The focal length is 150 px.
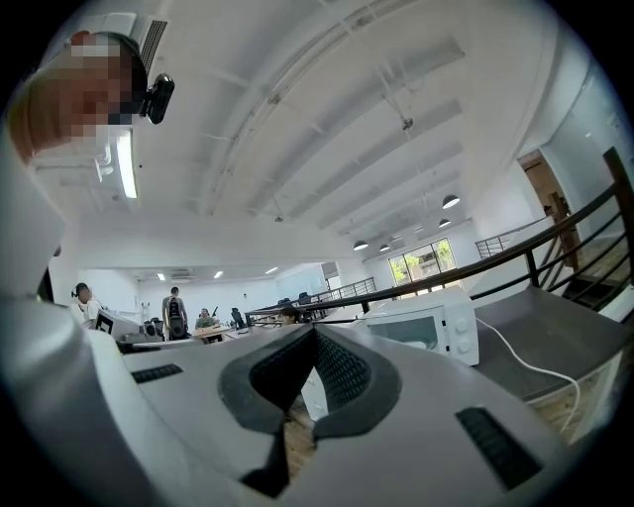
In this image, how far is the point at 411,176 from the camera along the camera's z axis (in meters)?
3.712

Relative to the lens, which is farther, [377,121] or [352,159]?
[352,159]

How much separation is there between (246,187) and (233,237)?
1.368 metres

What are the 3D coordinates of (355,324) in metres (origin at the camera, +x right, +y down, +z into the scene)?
(0.166, 0.307, 0.587)

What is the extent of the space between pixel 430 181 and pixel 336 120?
395.0 centimetres

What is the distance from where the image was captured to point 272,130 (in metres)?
2.054

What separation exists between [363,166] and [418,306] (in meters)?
3.732

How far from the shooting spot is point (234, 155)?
6.677ft

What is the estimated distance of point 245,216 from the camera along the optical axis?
13.285 ft

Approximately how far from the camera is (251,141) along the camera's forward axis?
6.197ft

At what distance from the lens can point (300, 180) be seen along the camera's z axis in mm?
3509

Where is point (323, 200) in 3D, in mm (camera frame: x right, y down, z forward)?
(233, -1621, 4533)

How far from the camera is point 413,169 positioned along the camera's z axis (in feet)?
11.928

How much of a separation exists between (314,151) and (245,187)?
5.925ft

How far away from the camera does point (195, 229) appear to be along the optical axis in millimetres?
3138

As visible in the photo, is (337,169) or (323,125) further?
(337,169)

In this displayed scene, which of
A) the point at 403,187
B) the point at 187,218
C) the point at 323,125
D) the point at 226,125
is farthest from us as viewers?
the point at 403,187

